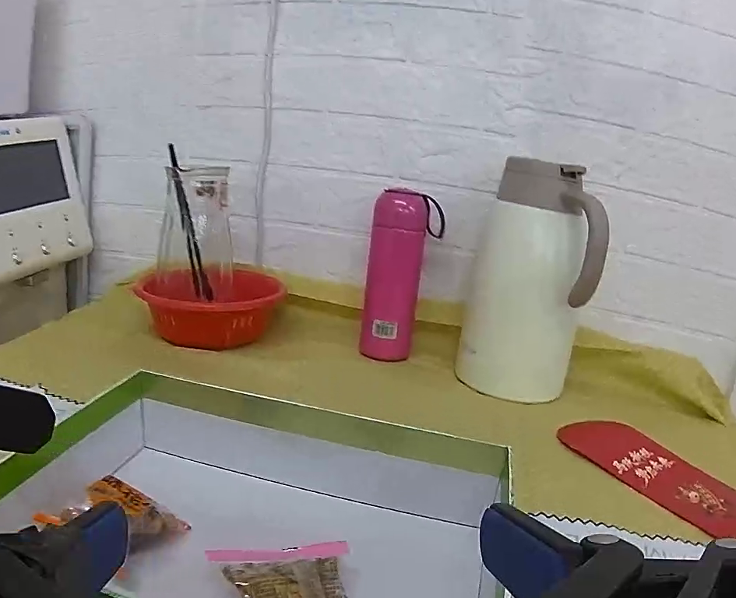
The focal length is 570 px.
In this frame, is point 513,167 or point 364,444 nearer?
point 364,444

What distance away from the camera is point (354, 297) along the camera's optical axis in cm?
76.4

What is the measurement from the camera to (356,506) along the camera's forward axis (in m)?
0.400

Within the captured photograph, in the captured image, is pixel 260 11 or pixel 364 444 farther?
pixel 260 11

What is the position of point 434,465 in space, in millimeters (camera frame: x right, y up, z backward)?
(47, -112, -383)

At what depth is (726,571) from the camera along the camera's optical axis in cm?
7.5

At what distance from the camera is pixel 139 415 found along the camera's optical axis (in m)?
0.424

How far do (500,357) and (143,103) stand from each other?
24.13 inches

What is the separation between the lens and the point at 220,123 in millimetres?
768

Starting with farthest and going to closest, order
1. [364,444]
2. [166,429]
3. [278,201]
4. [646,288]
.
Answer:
1. [278,201]
2. [646,288]
3. [166,429]
4. [364,444]

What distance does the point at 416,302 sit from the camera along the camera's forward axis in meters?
0.698

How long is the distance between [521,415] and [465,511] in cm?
23.3

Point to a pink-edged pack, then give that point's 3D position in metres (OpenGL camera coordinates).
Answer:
(301, 597), at (-0.031, -0.148, -0.262)

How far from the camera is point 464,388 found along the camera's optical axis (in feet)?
2.120

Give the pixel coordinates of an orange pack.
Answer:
(138, 508)

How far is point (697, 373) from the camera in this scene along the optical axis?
2.181 ft

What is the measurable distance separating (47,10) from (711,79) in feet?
3.244

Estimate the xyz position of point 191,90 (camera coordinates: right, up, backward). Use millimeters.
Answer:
(-243, 302, -765)

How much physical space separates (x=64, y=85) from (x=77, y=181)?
17.2 cm
